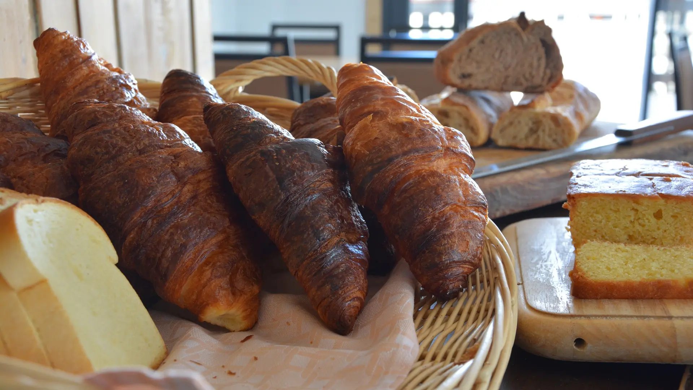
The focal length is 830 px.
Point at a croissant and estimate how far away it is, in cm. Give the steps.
Pixel: (412, 178)
Endpoints: (351, 64), (466, 284)
Size in the image = sqrt((466 - 351)^2 + (284 - 64)^2) = 248 px
Physical size: about 14.9 cm
Depth = focal length * physical size / size in the image = 830 * 14.9 / 248 = 49.9 cm
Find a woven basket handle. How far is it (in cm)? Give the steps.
Pixel: (270, 69)
Endpoints: (210, 82), (334, 69)
Size in the image = sqrt((334 - 210)^2 + (82 - 69)^2) = 125 px
Physical size: about 10.0 cm
Depth = focal length * physical size / size in the image = 830 * 10.0 / 125 = 66.4 cm
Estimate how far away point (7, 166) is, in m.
0.519
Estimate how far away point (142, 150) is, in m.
0.499
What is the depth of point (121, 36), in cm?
95.9
